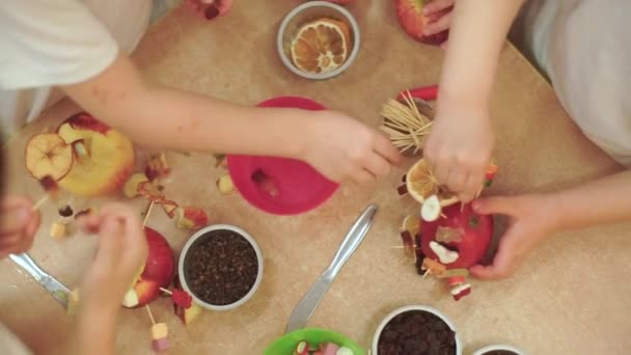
What distance is the bowl of chocolate chips at <220, 267> from the camera at?
41.5 in
distance from the bowl of chocolate chips at <220, 267> to the white ceramic bowl at <201, 237>?
1.5 in
Tell me the distance from the camera to pixel <226, 178>.
42.4 in
I want to know how far the red plastic plate at <281, 174> is from the kitchen knife at <332, 270>.
4.7 in
Does the gap between the lens and the red plastic plate exceed 30 in? (yes/no)
yes
